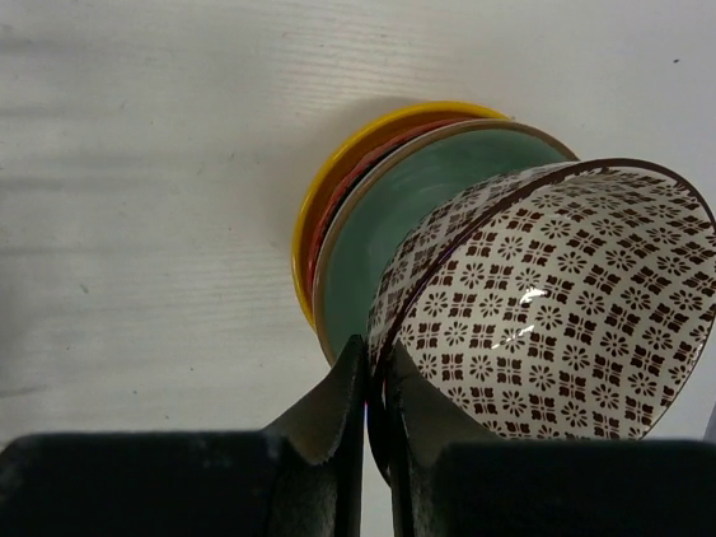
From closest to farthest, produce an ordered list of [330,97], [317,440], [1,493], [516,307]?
1. [1,493]
2. [317,440]
3. [516,307]
4. [330,97]

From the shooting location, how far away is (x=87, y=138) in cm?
21.4

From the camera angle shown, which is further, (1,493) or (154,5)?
(154,5)

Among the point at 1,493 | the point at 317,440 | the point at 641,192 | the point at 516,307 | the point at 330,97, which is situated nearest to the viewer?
the point at 1,493

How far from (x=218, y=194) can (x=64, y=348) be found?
107 mm

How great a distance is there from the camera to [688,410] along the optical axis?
1.196 feet

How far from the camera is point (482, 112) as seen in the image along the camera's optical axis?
200 mm

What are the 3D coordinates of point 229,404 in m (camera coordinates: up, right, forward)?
(-0.074, -0.070, 0.275)

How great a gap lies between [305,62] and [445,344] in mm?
139

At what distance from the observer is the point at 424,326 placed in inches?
6.30

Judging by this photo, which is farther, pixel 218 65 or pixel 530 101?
pixel 530 101

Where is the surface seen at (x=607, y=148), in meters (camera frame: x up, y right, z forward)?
(0.066, 0.137, 0.268)

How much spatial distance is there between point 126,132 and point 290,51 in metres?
0.08

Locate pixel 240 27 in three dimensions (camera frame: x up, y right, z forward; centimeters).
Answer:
(10.1, -4.9, 21.0)

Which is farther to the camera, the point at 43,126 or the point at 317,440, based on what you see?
the point at 43,126

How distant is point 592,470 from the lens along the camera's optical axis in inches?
1.24

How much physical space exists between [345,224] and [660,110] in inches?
8.29

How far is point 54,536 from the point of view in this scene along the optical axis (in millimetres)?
31

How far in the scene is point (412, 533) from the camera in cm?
5.7

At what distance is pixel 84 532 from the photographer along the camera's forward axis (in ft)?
0.10

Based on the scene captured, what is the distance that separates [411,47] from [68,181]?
16.2cm

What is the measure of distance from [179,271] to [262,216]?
4.8 centimetres

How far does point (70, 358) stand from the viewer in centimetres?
24.8
